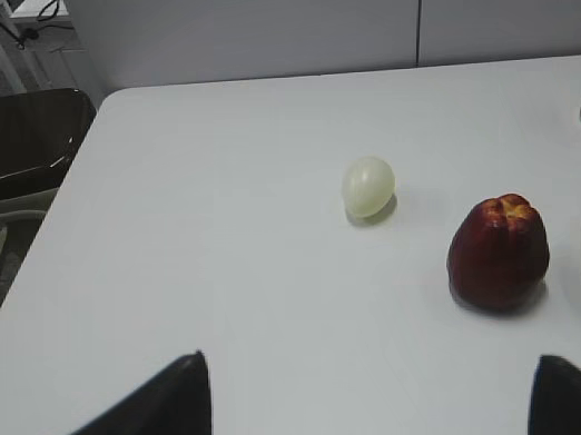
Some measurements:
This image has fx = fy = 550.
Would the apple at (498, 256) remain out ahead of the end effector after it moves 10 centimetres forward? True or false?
true

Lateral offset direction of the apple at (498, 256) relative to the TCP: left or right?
For the apple at (498, 256), it's right.

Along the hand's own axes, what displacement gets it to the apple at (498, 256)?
The gripper should go 9.6 centimetres to the right, 7.1 centimetres down and 26.0 centimetres forward.

